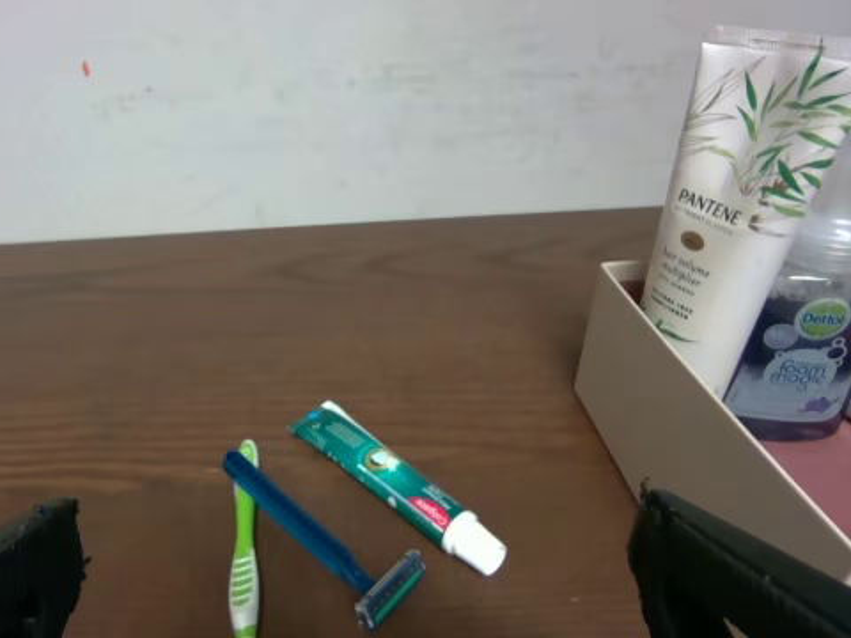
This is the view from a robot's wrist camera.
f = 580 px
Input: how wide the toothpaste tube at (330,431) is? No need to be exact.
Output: Looks like 21 millimeters.
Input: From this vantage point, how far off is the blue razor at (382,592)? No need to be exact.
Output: It's roughly 247 millimeters from the lens.
